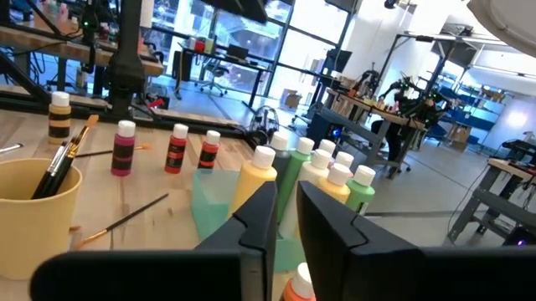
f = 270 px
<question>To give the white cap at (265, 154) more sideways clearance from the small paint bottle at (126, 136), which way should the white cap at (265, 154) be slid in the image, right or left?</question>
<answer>right</answer>
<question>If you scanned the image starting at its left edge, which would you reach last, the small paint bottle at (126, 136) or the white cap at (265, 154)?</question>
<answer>the white cap</answer>
